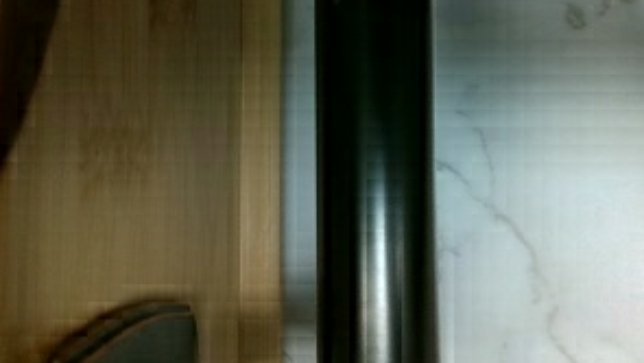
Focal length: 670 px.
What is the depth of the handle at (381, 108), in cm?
11.8
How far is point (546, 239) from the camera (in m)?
0.193
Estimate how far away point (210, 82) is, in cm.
17.0
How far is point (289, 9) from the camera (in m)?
0.210
